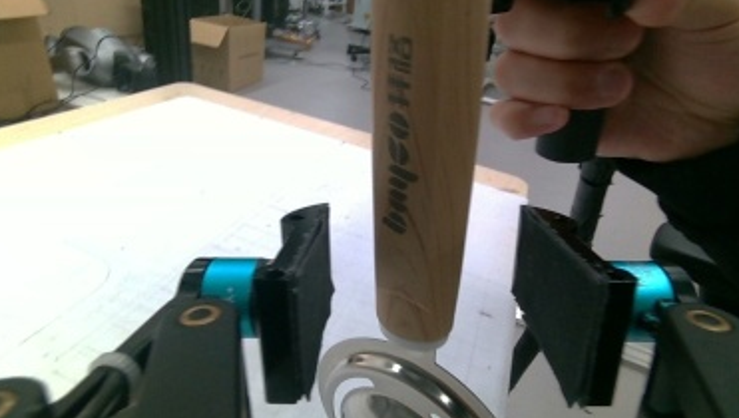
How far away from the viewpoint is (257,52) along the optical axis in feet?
9.43

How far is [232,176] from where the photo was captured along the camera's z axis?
17.98 inches

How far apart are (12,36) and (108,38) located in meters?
0.52

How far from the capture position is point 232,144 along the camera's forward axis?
0.53 meters

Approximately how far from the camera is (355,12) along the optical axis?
17.960 feet

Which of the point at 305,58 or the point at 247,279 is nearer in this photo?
the point at 247,279

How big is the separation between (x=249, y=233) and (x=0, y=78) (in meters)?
2.07

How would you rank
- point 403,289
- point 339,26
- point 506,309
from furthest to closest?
point 339,26 > point 506,309 > point 403,289

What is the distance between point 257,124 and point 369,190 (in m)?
0.21

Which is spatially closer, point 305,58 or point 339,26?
point 305,58

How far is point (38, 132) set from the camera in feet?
1.56

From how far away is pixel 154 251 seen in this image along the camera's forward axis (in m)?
0.33

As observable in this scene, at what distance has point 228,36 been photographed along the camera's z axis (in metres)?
2.50

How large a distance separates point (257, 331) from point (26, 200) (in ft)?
1.28

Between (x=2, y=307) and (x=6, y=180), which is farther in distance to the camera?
(x=6, y=180)

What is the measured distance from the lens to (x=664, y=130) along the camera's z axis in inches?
6.78

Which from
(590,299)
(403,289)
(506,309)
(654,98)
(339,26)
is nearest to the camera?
(590,299)

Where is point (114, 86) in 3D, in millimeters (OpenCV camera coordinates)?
(-1323, -636, 2273)

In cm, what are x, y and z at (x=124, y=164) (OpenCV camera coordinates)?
(-24.8, -4.5, 44.2)

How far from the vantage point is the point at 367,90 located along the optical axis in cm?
331.7

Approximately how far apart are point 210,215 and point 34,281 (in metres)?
0.13

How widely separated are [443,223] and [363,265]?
260 millimetres

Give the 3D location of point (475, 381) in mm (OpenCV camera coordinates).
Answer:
(69, 113, 278)
